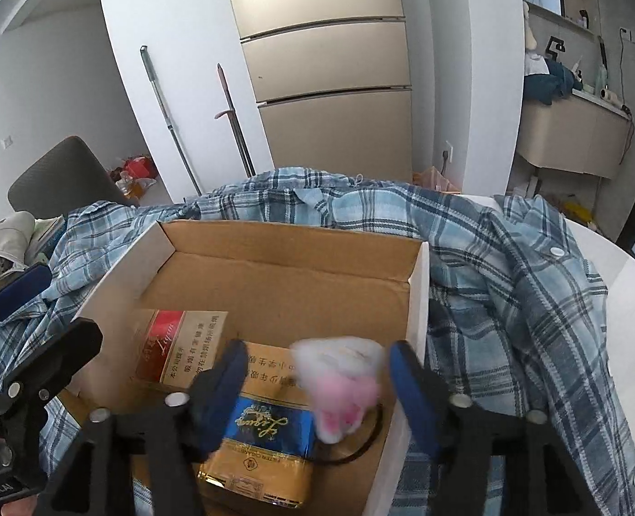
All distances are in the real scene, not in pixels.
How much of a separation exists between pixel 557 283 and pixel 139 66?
1851 mm

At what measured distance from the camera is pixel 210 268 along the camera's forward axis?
0.24 m

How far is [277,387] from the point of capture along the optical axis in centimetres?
13.3

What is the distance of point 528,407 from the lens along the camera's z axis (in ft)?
0.35

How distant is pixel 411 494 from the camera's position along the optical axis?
98 mm

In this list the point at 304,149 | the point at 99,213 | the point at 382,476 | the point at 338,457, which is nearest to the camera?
the point at 382,476

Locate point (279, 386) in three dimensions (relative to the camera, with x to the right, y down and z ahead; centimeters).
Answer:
(-2.0, 6.6, 13.4)

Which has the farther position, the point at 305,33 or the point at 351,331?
the point at 305,33

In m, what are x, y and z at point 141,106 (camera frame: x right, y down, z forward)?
(-1.035, -0.914, 1.247)

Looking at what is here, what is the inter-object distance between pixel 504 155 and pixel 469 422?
125.7cm

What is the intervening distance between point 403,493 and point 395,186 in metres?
0.21

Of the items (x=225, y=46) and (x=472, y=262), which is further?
(x=225, y=46)

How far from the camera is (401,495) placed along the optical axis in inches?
3.88

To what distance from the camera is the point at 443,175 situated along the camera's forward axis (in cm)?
131.0

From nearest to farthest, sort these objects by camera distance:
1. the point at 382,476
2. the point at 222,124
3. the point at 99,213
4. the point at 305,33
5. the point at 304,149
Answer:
the point at 382,476 < the point at 99,213 < the point at 305,33 < the point at 304,149 < the point at 222,124

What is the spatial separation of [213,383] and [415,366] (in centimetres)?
7.2

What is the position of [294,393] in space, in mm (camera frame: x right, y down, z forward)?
(-12, 68, 130)

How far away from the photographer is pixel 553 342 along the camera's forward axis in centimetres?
10.5

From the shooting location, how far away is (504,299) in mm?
145

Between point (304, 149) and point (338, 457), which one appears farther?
point (304, 149)

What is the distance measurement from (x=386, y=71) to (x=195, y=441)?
0.97 m

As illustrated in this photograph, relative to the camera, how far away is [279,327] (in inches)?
7.24

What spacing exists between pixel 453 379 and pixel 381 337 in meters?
0.05
